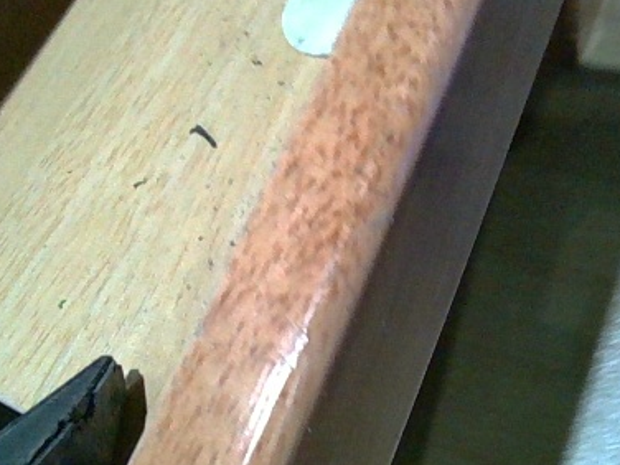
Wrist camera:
is the point at (376,281) nearer to camera compared to the point at (20,160)
[A] No
[B] Yes
-> [B]
Can you tell if the point at (45,449) is closer to the camera than the point at (48,38)?
[A] Yes
[B] No
-> [A]
Report the depth value at the point at (305,375).
[A] 12.6 centimetres
[B] 4.2 centimetres
[C] 7.3 centimetres
[D] 2.4 centimetres
-> [C]
How far does the camera sit from the point at (267,144)?
[A] 1.7 centimetres
[B] 12.4 centimetres
[C] 6.5 centimetres
[D] 3.4 centimetres
-> [B]
Estimate the true distance between the point at (20,160) and the point at (376,281).
[A] 4.1 centimetres
[B] 6.6 centimetres
[C] 2.5 centimetres
[D] 10.6 centimetres
-> [D]
Distance, the point at (267,144) to the point at (305,375)?
[A] 4.1 centimetres
[B] 9.1 centimetres
[C] 6.1 centimetres
[D] 13.5 centimetres
-> [C]
What is the depth value of the point at (389,210)?
[A] 7.9 centimetres
[B] 4.4 centimetres
[C] 24.9 centimetres
[D] 14.0 centimetres
-> [A]
